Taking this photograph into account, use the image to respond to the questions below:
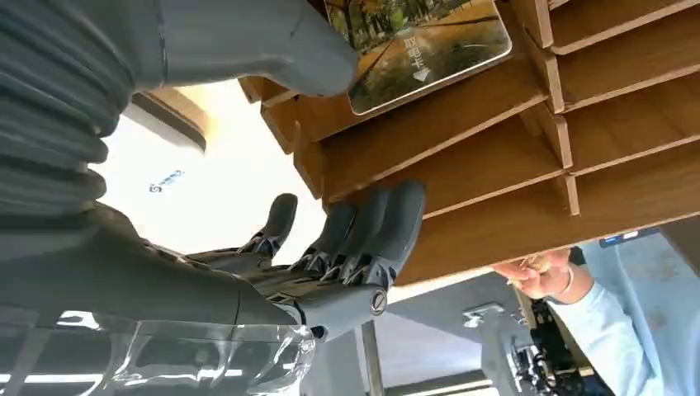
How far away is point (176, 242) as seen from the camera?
0.398 m

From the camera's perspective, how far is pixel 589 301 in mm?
652

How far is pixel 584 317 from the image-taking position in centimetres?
65.9

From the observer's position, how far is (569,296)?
645 millimetres

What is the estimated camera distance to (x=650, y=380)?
651 mm

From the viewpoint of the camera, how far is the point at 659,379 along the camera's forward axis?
648 millimetres

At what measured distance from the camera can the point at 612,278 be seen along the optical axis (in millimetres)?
745

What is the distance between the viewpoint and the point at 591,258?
0.793m
